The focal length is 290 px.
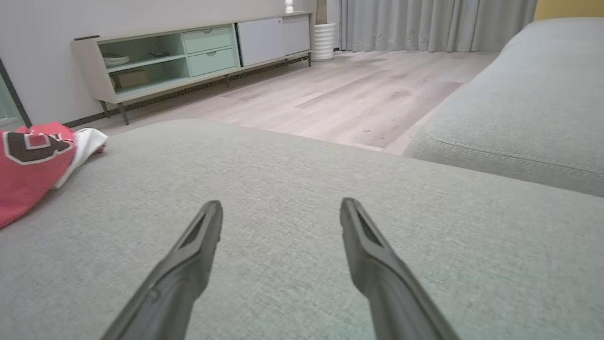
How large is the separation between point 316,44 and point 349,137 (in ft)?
6.94

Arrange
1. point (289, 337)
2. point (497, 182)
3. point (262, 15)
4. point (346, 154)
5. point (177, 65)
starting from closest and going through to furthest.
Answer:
point (289, 337) → point (497, 182) → point (346, 154) → point (177, 65) → point (262, 15)

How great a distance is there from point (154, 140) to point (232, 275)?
32.1 cm

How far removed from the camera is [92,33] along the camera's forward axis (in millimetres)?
1779

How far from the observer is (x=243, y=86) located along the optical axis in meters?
2.44

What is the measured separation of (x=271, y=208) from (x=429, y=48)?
357.5 cm

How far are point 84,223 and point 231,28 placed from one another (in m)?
2.24

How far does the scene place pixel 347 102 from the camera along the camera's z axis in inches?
70.95

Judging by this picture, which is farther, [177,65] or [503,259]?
[177,65]

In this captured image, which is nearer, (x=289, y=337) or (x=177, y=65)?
(x=289, y=337)

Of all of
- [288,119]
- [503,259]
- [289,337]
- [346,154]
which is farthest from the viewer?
[288,119]

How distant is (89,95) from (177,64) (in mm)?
622

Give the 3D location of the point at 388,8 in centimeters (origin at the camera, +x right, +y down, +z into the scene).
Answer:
(94.6, -177.2, 335.9)

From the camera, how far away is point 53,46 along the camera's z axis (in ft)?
5.37

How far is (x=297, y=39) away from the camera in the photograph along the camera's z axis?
107.93 inches

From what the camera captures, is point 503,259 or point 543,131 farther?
point 543,131

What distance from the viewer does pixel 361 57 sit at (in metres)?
3.25

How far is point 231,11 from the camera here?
2.53 meters

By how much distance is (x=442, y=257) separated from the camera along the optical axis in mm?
170

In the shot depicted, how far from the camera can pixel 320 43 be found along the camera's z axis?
3.12 m

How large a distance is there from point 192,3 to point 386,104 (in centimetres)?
170.3

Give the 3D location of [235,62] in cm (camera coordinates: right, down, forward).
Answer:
(-51.9, -83.2, 226.9)

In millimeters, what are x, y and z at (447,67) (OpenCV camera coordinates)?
(1150, -807, 2436)
